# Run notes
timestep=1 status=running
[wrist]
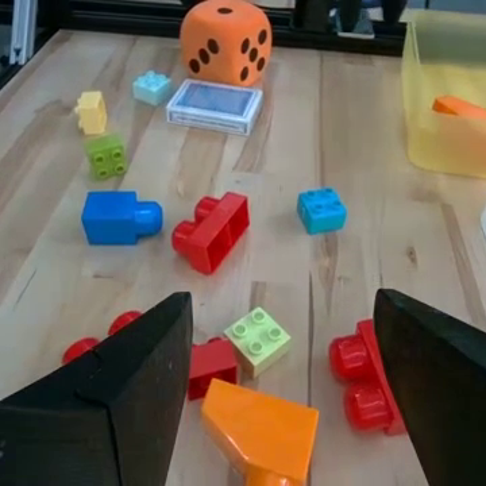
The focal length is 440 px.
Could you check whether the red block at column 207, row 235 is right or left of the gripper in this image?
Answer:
Left.
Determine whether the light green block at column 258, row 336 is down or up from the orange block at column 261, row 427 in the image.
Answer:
Up.
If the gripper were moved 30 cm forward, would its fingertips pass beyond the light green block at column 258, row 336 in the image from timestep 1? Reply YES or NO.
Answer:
YES.
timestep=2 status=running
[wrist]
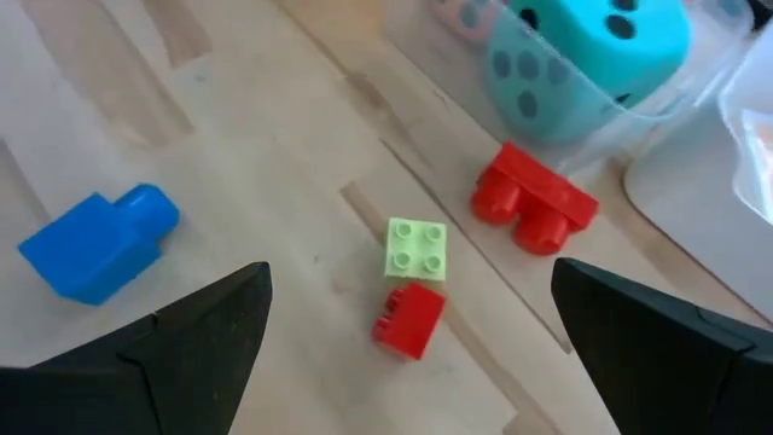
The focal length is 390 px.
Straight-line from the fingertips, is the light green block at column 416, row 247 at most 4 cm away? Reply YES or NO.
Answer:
NO.
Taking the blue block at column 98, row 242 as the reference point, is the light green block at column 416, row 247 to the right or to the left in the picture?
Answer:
Right.
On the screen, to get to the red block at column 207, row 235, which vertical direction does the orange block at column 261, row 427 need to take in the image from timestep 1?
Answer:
Up.
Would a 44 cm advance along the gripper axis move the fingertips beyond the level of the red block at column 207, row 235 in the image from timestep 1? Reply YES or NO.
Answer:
YES.
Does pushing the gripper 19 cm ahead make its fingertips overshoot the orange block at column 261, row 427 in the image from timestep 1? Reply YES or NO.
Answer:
YES.
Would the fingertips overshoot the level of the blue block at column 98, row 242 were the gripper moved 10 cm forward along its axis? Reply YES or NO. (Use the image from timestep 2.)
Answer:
YES.
